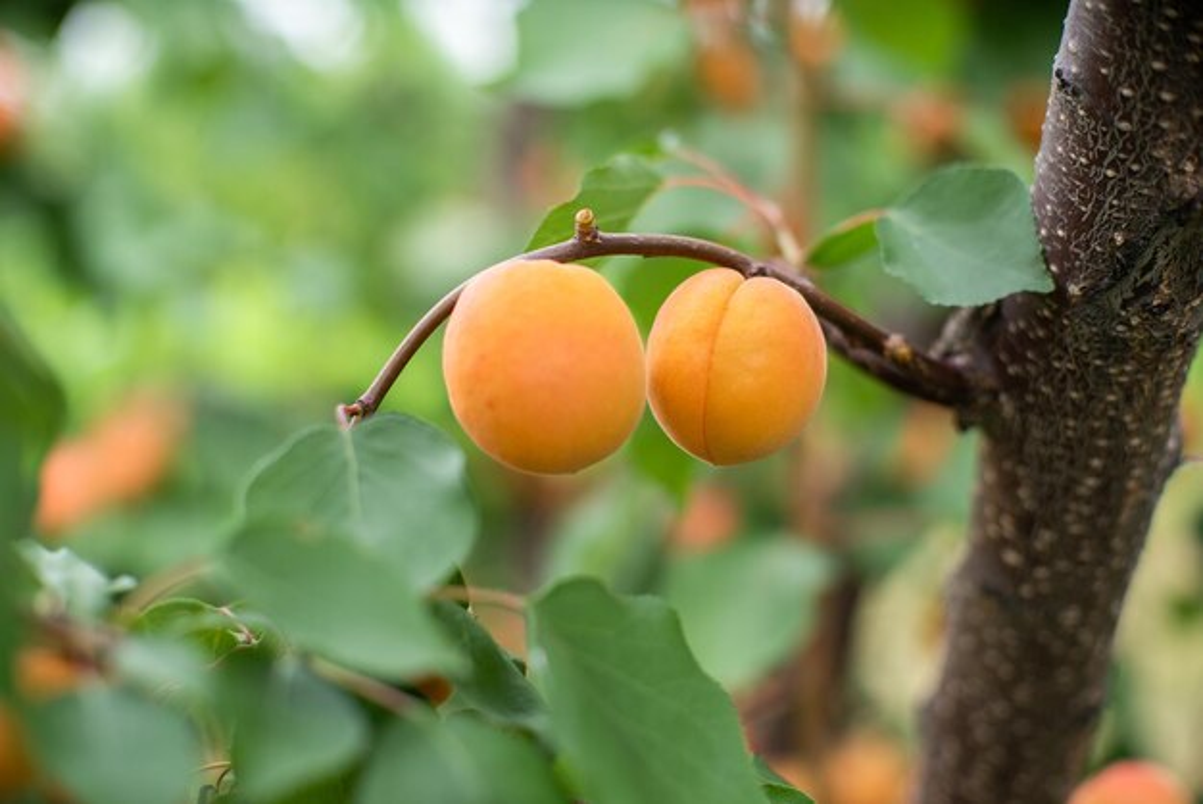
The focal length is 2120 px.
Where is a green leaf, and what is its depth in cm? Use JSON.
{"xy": [339, 599], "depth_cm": 41.4}
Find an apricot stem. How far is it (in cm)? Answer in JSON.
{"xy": [827, 308], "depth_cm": 55.4}
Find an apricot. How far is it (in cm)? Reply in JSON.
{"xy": [544, 366], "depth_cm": 47.3}
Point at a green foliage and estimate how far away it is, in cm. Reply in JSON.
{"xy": [373, 493], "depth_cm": 45.8}
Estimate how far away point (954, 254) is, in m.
0.554
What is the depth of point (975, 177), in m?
0.564
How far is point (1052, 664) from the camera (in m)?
0.651
